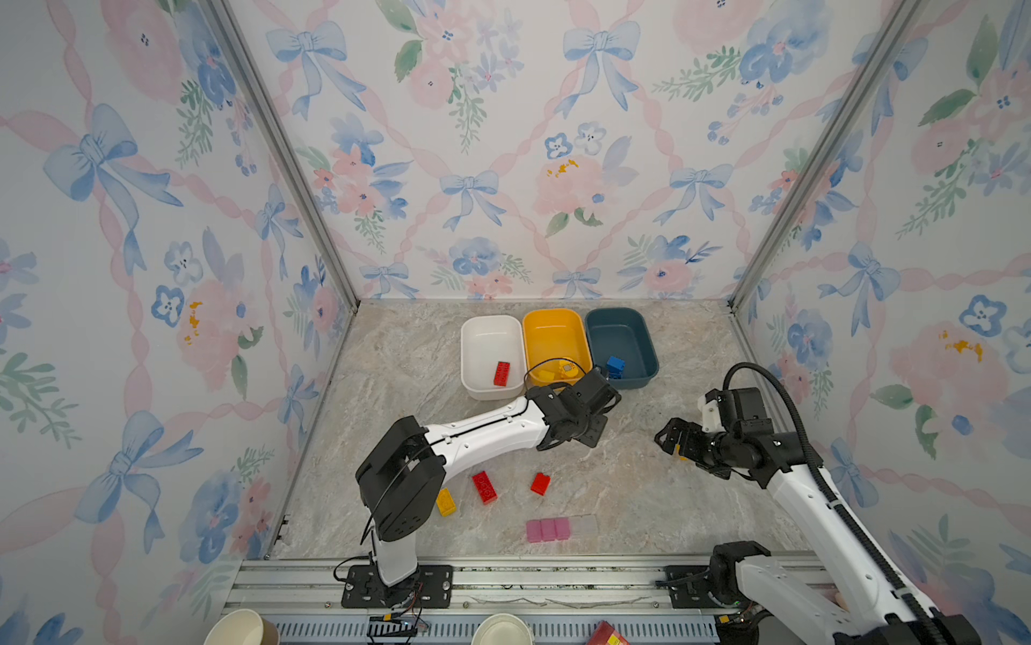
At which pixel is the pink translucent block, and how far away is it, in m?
(585, 526), 0.823 m
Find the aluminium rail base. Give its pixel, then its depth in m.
(654, 589), 0.767 m
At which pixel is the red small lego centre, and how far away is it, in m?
(541, 482), 0.881 m
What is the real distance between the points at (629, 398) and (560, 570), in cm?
43.3
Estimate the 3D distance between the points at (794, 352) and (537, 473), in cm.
71.9
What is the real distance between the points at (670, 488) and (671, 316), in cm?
53.0
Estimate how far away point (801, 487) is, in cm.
50.5
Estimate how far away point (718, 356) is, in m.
1.11
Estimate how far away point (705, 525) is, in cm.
83.1
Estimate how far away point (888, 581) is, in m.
0.42
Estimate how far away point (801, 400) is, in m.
0.99
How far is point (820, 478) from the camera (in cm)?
50.4
